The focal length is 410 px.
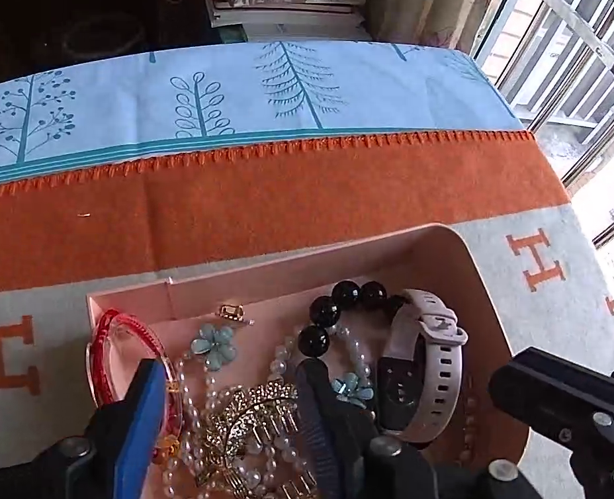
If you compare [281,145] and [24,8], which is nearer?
[281,145]

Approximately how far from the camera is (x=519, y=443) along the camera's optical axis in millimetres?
158

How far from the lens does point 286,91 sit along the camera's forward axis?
0.29m

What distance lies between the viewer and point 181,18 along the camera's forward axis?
815 millimetres

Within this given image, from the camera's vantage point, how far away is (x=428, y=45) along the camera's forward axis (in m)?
0.55

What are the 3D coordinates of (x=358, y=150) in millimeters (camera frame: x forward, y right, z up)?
(274, 37, 67)

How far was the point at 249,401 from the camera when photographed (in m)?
0.17

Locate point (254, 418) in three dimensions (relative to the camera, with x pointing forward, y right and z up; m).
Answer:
(0.170, -0.021, -0.075)

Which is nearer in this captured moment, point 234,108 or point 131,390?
point 131,390

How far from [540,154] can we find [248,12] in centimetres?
48.5

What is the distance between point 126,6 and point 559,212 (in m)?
0.97

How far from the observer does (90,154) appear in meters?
0.23

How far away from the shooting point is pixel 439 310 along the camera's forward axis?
0.17 metres

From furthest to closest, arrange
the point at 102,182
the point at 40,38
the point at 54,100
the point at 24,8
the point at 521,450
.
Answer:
the point at 40,38
the point at 24,8
the point at 54,100
the point at 102,182
the point at 521,450

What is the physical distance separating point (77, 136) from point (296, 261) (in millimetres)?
179

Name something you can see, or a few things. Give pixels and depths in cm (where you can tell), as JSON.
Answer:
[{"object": "red bangle", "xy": [104, 330]}, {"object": "pale pink watch", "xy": [431, 366], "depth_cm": 14.6}, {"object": "gold hair comb", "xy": [263, 439], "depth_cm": 17.0}, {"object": "pink tray", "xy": [482, 302], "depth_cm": 18.9}]

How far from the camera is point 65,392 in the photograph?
0.538 feet

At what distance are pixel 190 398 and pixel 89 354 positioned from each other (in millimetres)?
62
